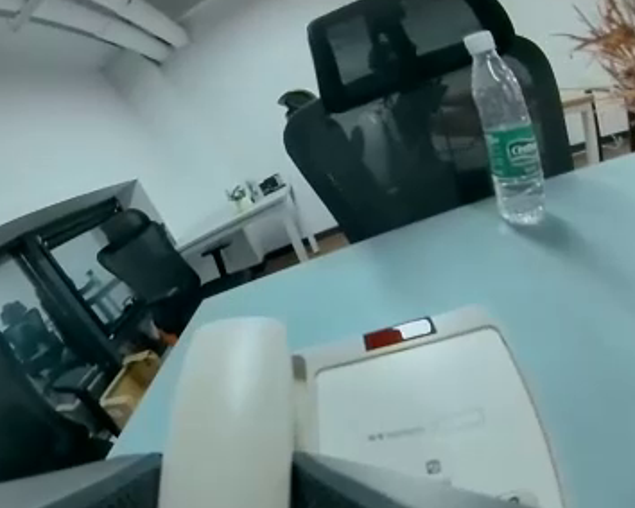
[request] Where along the depth axis is the handset at (x=226, y=451), counting from the camera (millimetres)? No need to be exact.
[reply] 64
[request] Any idea how far the handset at (x=226, y=451) is from the point at (x=313, y=419) (millimetres)? No need to be exact.
[reply] 71
[request] How far is the point at (x=313, y=419) from me, looking through this camera (millimetres)? No need to be exact.
[reply] 125
[request] Who's closer to the camera, the point at (x=34, y=268) or the point at (x=8, y=332)?
[reply] point at (x=8, y=332)
[request] Estimate the distance between the camera and the point at (x=106, y=334). (Unit: millimetres) No need to be exact.
[reply] 1300
[request] Which sits closer to the camera, the point at (x=275, y=291) or the point at (x=72, y=358), in this frame?
[reply] point at (x=275, y=291)
[request] Determine the distance from the point at (x=34, y=268) to the point at (x=8, y=332). (Unit: millimetres) No need to be exact.
[reply] 423
[request] What's the depth to the point at (x=257, y=128) (millimetres)? No need to be exact.
[reply] 2478
